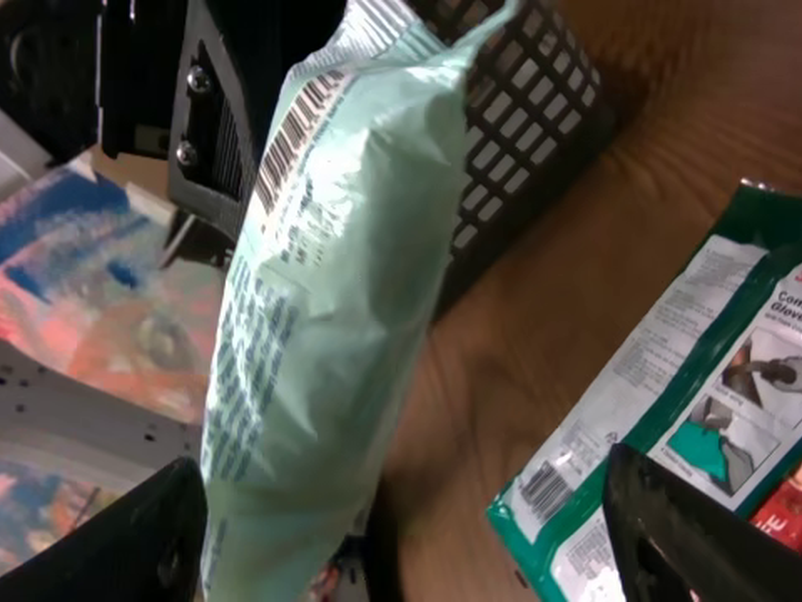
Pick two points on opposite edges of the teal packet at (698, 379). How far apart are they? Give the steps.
Real size ≈ 12.6 cm
Edges: (635, 329), (799, 459)
Size in pixels = √((799 − 635)² + (459 − 329)²) = 209 px
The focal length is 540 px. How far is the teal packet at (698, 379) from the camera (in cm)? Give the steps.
Depth = focal length × real size ÷ size in pixels = 540 × 12.6 ÷ 209 = 32.6 cm
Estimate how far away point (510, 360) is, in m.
0.48
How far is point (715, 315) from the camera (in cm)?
33.4
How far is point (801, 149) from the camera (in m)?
0.36
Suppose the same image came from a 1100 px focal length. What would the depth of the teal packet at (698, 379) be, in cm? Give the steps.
Depth = focal length × real size ÷ size in pixels = 1100 × 12.6 ÷ 209 = 66.3 cm
